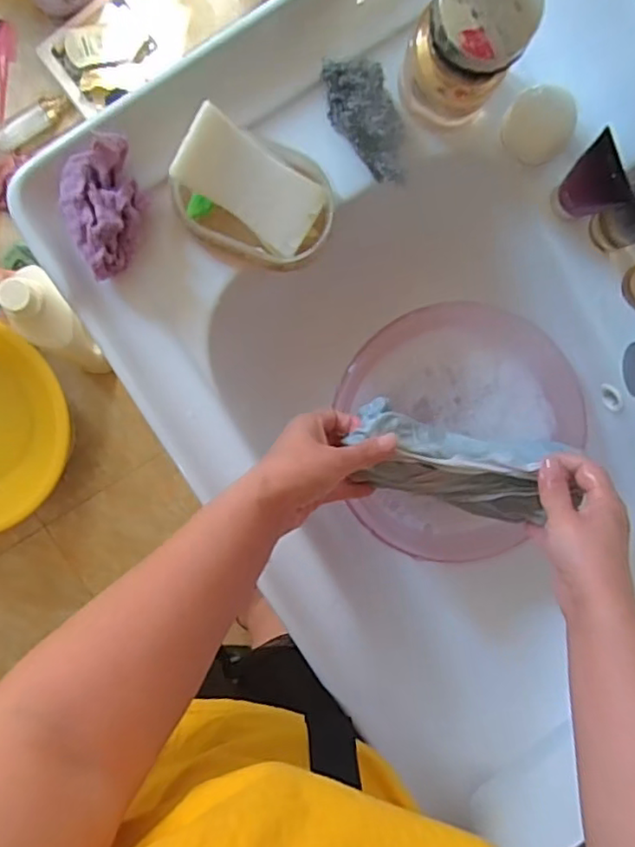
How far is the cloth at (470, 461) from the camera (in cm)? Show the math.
Edges: (343, 439), (539, 490)
Actual size ≈ 16.8 cm
Size in pixels = sqrt((539 - 343)^2 + (490 - 439)^2) = 203 px
Focal length ≈ 610 px
Depth = focal length * actual size / size in pixels = 610 * 16.8 / 203 = 50.5 cm
